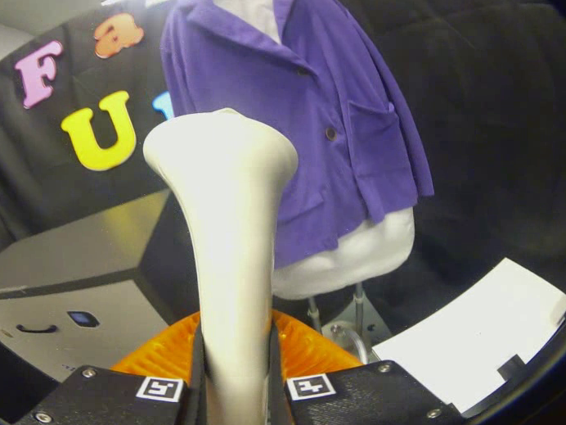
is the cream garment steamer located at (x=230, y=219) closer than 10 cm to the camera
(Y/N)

N

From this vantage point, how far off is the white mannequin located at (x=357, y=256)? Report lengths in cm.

47.9 cm

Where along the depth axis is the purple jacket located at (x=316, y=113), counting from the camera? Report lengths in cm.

39.8 cm

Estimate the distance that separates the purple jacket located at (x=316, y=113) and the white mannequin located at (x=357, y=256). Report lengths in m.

0.294 m

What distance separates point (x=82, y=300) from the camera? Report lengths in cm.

22.5 cm

